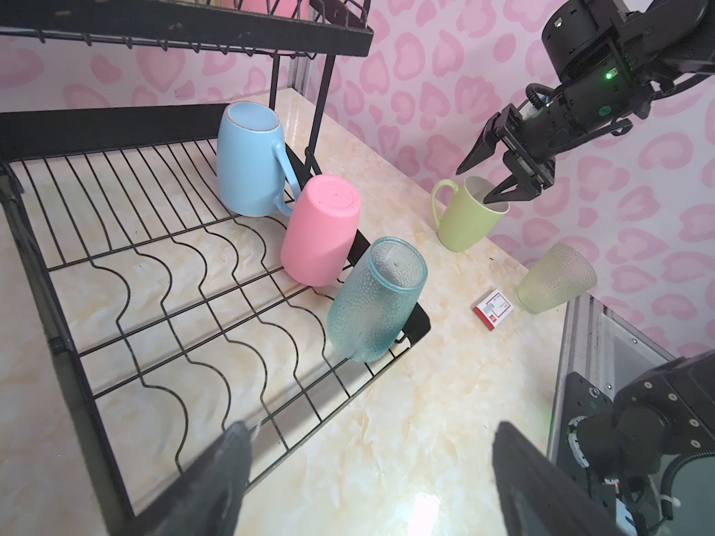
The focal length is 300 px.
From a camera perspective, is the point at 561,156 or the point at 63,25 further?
the point at 561,156

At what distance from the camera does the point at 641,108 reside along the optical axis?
0.946 ft

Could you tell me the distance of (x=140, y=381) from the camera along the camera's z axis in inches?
10.27

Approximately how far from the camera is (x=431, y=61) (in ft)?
1.803

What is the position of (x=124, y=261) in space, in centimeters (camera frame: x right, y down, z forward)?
(-23.5, -0.6, 31.4)

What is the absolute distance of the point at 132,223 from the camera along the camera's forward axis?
1.121 feet

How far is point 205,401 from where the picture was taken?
26.8 cm

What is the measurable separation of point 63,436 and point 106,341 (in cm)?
6.9

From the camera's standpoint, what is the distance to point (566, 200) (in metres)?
0.535

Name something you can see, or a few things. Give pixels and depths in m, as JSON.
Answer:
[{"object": "translucent green tumbler", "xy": [555, 278], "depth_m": 0.445}, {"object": "dish rack", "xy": [91, 125], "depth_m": 0.358}, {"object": "yellow-green mug", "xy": [464, 223], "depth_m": 0.473}]

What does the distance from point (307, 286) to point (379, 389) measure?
140mm

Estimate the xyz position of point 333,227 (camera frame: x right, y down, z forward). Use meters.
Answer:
(-0.023, -0.038, 0.300)

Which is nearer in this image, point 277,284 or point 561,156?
point 277,284

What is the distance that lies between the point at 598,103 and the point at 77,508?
0.569 m

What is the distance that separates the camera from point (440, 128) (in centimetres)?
59.7

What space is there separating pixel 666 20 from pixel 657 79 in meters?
0.059

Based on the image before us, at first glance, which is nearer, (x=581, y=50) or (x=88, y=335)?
(x=88, y=335)

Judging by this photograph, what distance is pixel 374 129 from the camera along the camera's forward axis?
68.2 centimetres
